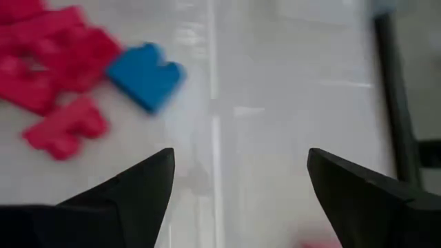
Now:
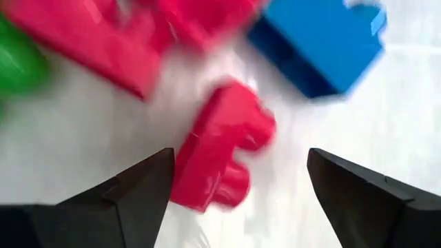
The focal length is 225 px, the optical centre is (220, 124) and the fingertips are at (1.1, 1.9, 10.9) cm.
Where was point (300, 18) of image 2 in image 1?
[128, 73]
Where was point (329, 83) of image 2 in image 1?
[145, 103]
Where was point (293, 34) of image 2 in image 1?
[124, 80]
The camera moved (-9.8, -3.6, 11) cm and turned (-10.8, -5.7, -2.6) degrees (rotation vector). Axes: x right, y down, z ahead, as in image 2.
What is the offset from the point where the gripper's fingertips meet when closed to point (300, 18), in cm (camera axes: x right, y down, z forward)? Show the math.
Same point in image 1: (128, 73)
Lens distortion: small
Without the rotation = (128, 73) rotated by (10.8, 5.7, 2.6) degrees = (152, 25)
Disparity in x = 152 - 300 = -148 px
Pixels from centre = 152 - 220 = -68 px
Depth = (focal length · move right - pixels from centre · move ahead) / disparity = (225 · (-9.8) - (-68) · 11) / (-148) = (-2205 - (-748)) / (-148) = -1457 / (-148) = 9.8 cm
Right of the camera = (x - centre x) · depth / focal length = (300 - 220) · 9.8 / 225 = 3.5 cm
Down from the camera = (y - centre y) · depth / focal length = (18 - 124) · 9.8 / 225 = -4.6 cm
Offset = (right, down, depth) - fingertips = (3.5, -4.6, 9.8) - (1.1, 1.9, 10.9) = (2.4, -6.5, -1.1) cm
Is that point where the fingertips would close? no
